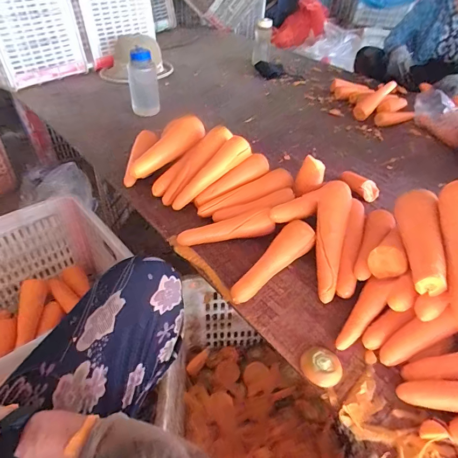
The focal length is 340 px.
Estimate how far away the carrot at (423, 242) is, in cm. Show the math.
Endpoints: (418, 189), (432, 296)
Real size ≈ 15.4 cm
Size in the image = √((432 - 418)² + (296 - 189)²) = 108 px
Depth = focal length · real size / size in the image = 340 · 15.4 / 108 = 48.5 cm
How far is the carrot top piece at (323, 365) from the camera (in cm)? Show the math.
Endpoints: (300, 367), (342, 367)
Real size ≈ 5.9 cm
Size in the image = 342 - 300 = 42 px
Depth = focal length · real size / size in the image = 340 · 5.9 / 42 = 47.8 cm
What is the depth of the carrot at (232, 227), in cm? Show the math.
Endpoints: (178, 244), (271, 219)
Real size ≈ 17.8 cm
Size in the image = √((271 - 178)² + (244 - 219)²) = 96 px
Depth = focal length · real size / size in the image = 340 · 17.8 / 96 = 63.0 cm
